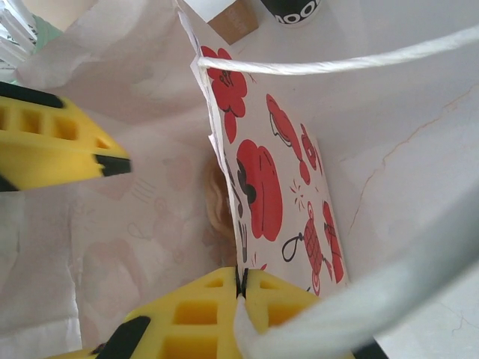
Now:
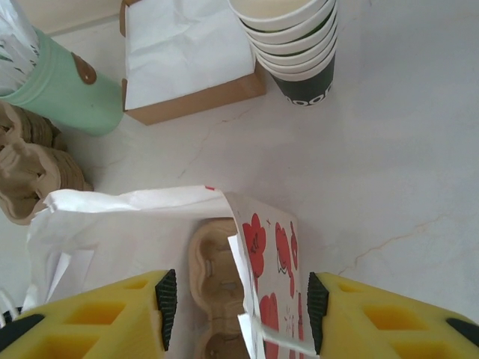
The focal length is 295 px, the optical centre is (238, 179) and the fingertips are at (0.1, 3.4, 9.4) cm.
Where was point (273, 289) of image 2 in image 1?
[265, 146]
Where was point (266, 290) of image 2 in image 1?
[250, 137]
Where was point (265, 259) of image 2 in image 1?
[247, 106]
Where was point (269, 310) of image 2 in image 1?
[258, 161]
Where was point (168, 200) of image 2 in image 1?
[115, 22]
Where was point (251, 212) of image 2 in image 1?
[216, 43]
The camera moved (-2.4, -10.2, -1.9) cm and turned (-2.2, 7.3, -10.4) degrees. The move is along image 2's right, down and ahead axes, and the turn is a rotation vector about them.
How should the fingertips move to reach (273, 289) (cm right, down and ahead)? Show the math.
Match in image 1: (265, 146)
Lens distortion: small
Without the rotation = (265, 146) rotated by (2.2, -7.3, 10.4) degrees = (234, 137)
Parallax in y = 137 - 289 = -152 px
Pixels from centre = 137 - 179 = -42 px
Depth = (focal length * move down - pixels from centre * move ahead) / parallax = (295 * (-10.2) - (-42) * (-1.9)) / (-152) = (-3009 - 79.8) / (-152) = -3088.8 / (-152) = 20.3 cm
Right of the camera = (x - centre x) * depth / focal length = (273 - 238) * 20.3 / 295 = 2.4 cm
Down from the camera = (y - centre y) * depth / focal length = (289 - 179) * 20.3 / 295 = 7.6 cm
Offset = (right, down, depth) - fingertips = (2.4, 7.6, 20.3) - (0.1, 3.4, 9.4) = (2.3, 4.2, 10.9) cm
Between the fingers? no
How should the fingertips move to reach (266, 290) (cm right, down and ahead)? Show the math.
Match in image 1: (250, 137)
Lens distortion: small
Without the rotation = (250, 137) rotated by (2.2, -7.3, 10.4) degrees = (221, 125)
Parallax in y = 125 - 290 = -165 px
Pixels from centre = 125 - 179 = -54 px
Depth = (focal length * move down - pixels from centre * move ahead) / parallax = (295 * (-10.2) - (-54) * (-1.9)) / (-165) = (-3009 - 102.6) / (-165) = -3111.6 / (-165) = 18.9 cm
Right of the camera = (x - centre x) * depth / focal length = (266 - 238) * 18.9 / 295 = 1.8 cm
Down from the camera = (y - centre y) * depth / focal length = (290 - 179) * 18.9 / 295 = 7.1 cm
Offset = (right, down, depth) - fingertips = (1.8, 7.1, 18.9) - (0.1, 3.4, 9.4) = (1.7, 3.7, 9.5) cm
Between the fingers? no
